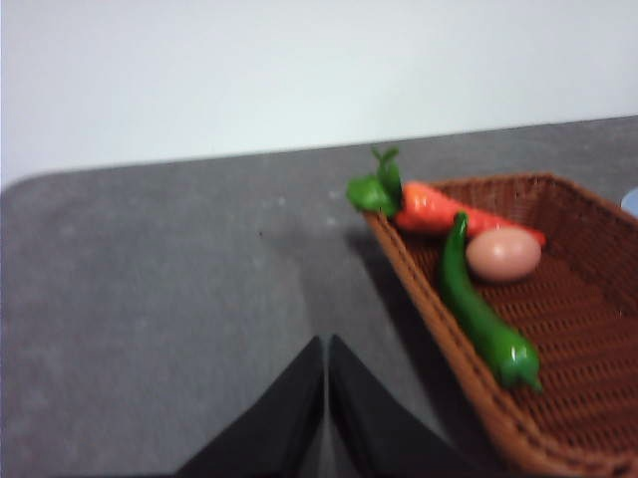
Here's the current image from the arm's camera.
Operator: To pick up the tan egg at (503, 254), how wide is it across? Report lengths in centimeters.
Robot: roughly 5.6 cm
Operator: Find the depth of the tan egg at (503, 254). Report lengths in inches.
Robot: roughly 13.6 in
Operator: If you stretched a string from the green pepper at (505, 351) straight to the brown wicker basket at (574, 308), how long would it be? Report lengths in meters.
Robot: roughly 0.122 m
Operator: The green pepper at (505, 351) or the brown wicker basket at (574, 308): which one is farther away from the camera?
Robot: the brown wicker basket
